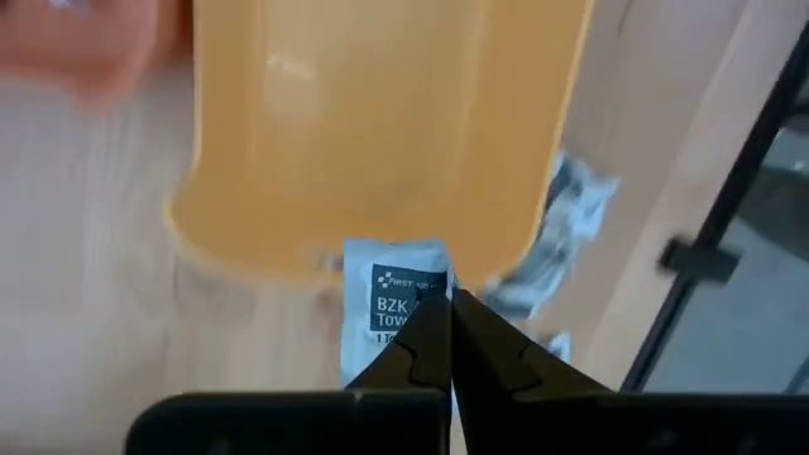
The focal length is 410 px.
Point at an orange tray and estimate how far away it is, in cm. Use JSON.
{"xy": [381, 105], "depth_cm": 21.1}
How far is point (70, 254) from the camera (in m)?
0.22
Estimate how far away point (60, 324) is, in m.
0.23
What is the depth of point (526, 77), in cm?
17.2
